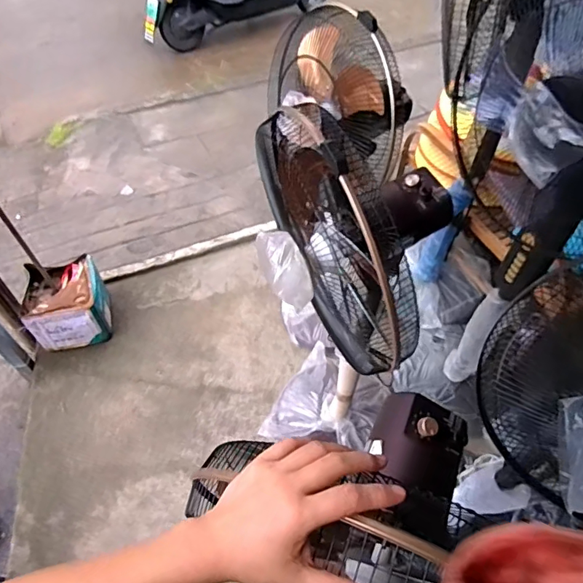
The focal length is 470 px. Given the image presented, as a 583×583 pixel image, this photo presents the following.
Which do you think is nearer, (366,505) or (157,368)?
(366,505)

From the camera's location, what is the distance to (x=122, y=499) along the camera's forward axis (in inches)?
52.81

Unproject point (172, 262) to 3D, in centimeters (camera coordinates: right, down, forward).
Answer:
(-46.4, -10.3, 183.9)

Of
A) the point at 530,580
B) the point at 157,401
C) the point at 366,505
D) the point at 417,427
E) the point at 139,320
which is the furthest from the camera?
the point at 139,320

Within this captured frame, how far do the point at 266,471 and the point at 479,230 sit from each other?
140.2cm

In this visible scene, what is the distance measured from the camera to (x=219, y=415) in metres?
1.50

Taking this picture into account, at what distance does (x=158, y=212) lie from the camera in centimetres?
274.1

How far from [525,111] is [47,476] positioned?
1.45 meters

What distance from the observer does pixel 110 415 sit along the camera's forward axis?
1462 mm

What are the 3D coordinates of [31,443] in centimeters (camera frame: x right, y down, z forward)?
(-82.9, 48.2, 140.9)

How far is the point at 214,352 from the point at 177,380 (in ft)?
0.54

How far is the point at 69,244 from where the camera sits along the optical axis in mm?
2475

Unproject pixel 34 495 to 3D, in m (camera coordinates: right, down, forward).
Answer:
(-0.750, 0.597, 1.276)

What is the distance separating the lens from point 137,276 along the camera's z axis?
176.8 centimetres

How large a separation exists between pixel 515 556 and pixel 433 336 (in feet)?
4.68

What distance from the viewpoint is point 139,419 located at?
4.794ft

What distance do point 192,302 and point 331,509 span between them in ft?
4.89

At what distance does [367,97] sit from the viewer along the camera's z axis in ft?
3.12

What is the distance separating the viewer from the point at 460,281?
174.9 centimetres

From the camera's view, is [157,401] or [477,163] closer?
[477,163]

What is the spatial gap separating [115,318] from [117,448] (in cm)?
49.8

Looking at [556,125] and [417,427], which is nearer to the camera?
[417,427]

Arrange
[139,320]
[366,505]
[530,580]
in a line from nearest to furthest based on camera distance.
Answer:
1. [530,580]
2. [366,505]
3. [139,320]
